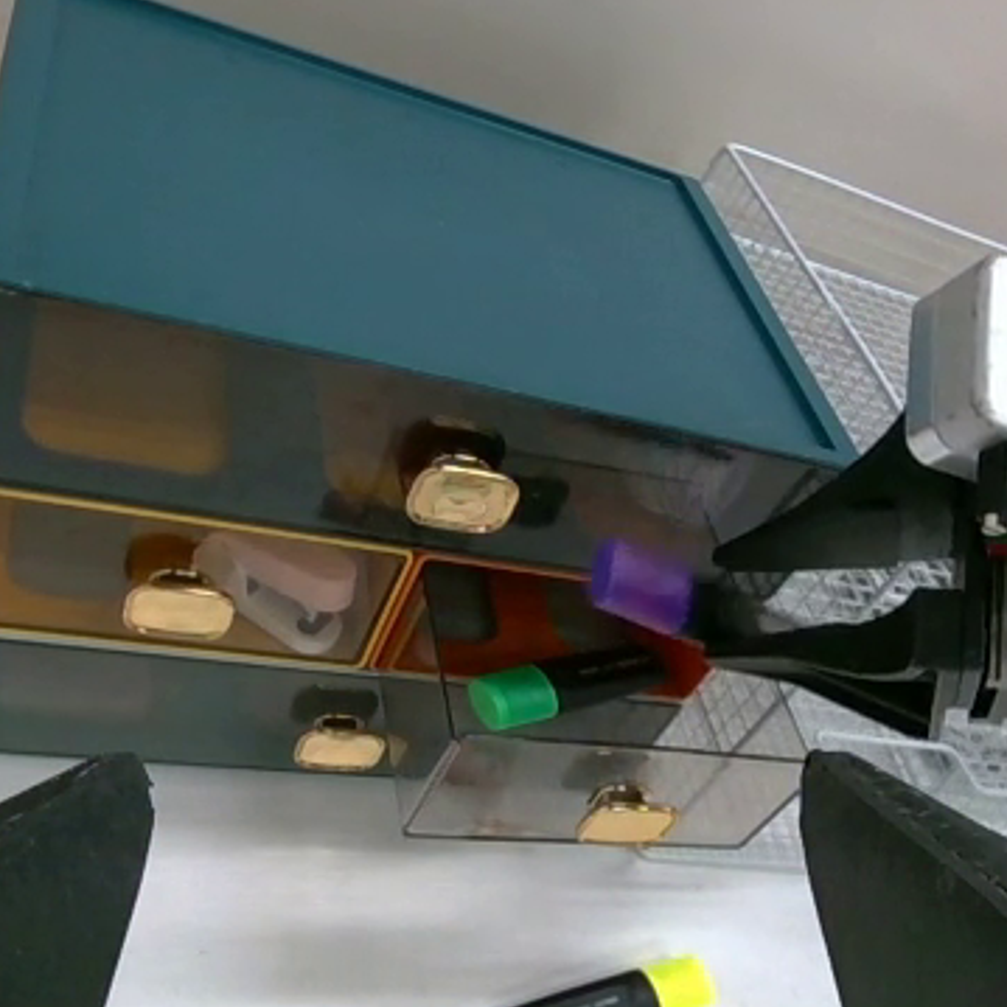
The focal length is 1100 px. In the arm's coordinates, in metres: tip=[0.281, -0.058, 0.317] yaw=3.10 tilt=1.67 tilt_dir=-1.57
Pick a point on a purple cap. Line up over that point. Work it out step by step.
Purple cap: at (635, 584)
Going straight down, the gripper lands: below the picture
Error right in the picture: about 0.095 m
Error up in the picture: about 0.191 m
Picture right, in the arm's axes = (cos(yaw), sin(yaw)) = (cos(3.10), sin(3.10)) = (-0.999, 0.042)
Picture up, in the arm's axes = (-sin(yaw), cos(yaw)) = (-0.042, -0.999)
Move = error right * picture right + error up * picture up = 0.095 * (-0.999, 0.042) + 0.191 * (-0.042, -0.999) = (-0.103, -0.187) m
New position = tip + move = (0.281, -0.058) + (-0.103, -0.187) = (0.178, -0.245) m
Length of the move = sqrt((-0.103)^2 + (-0.187)^2) = 0.213 m
Lined up before the move (within 0.02 m)? 0.213 >= 0.02, so no
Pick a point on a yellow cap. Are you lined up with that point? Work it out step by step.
Yellow cap: at (680, 977)
Going straight down, the gripper lands: below the picture
Error right in the picture: about 0.207 m
Error up in the picture: about 0.162 m
Picture right, in the arm's axes = (cos(yaw), sin(yaw)) = (cos(3.10), sin(3.10)) = (-0.999, 0.042)
Picture up, in the arm's axes = (-sin(yaw), cos(yaw)) = (-0.042, -0.999)
Move = error right * picture right + error up * picture up = 0.207 * (-0.999, 0.042) + 0.162 * (-0.042, -0.999) = (-0.214, -0.153) m
New position = tip + move = (0.281, -0.058) + (-0.214, -0.153) = (0.067, -0.211) m
Length of the move = sqrt((-0.214)^2 + (-0.153)^2) = 0.263 m
Lined up (within 0.02 m)? 0.263 >= 0.02, so no
